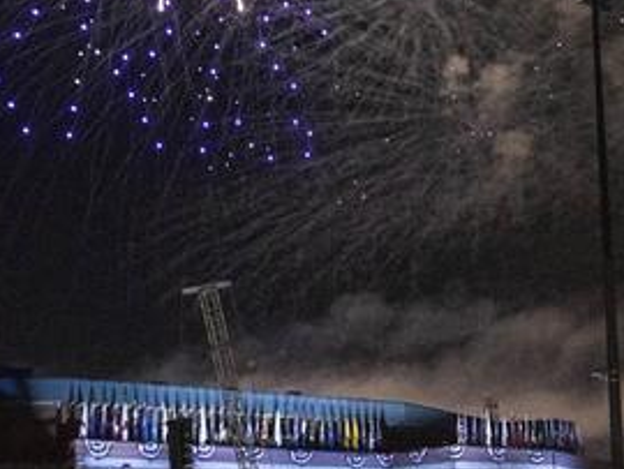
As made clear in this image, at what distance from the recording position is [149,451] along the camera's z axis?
61558 millimetres

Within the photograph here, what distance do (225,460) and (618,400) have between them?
23.4 meters

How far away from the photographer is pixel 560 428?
72670 millimetres

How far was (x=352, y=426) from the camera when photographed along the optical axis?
7275 cm

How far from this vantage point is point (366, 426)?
73.5 metres

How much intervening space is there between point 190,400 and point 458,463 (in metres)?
10.5

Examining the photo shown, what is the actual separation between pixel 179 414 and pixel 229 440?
85.0 inches

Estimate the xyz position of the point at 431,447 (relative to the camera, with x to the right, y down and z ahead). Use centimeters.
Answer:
(488, 878, 7226)

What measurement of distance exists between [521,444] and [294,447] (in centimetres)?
898

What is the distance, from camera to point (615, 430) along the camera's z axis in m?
44.0

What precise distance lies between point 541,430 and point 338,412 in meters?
8.32

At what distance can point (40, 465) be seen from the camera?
6011 cm

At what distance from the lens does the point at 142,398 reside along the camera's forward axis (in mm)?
65870

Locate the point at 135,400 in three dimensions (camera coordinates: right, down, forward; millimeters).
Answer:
(-6706, 6329, 65539)

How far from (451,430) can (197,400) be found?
1279cm

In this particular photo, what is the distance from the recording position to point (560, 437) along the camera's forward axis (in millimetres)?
72295

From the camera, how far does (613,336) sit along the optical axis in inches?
1746

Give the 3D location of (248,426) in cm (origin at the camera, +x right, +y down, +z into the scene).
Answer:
(-245, 739, 6677)
